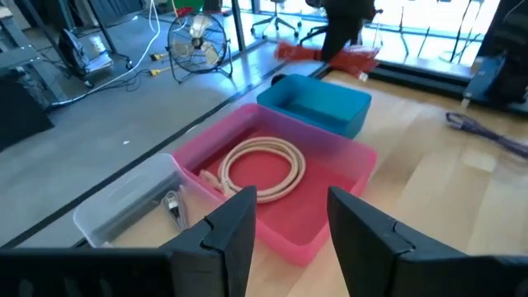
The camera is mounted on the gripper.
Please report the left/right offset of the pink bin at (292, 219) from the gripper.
Right by 2.6 cm
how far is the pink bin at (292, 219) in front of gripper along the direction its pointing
22.7 cm
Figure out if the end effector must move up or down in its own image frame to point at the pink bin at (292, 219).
Down
